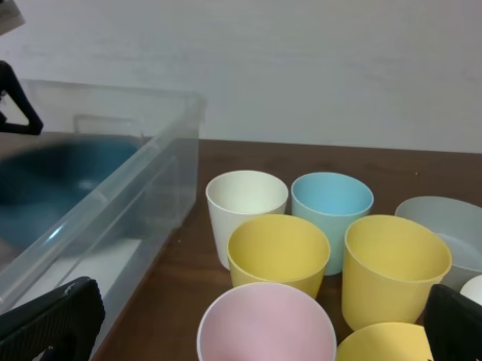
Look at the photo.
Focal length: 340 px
quick one: does the blue bowl at pixel 26,190 move right or left to get to the container at pixel 132,110?
Answer:
right
For moving the container at pixel 132,110 to the blue bowl at pixel 26,190, state the direction in the image: up or down.
Answer:
down
To widen the gap from the pink cup, which vertical direction should the gripper move in the picture?
Answer:
up
Which side of the pink cup is the container at pixel 132,110 on in the image, left or right?
Answer:
left
camera-relative depth of the pink cup versus the blue bowl at pixel 26,190: closer or farther?
Answer:
closer
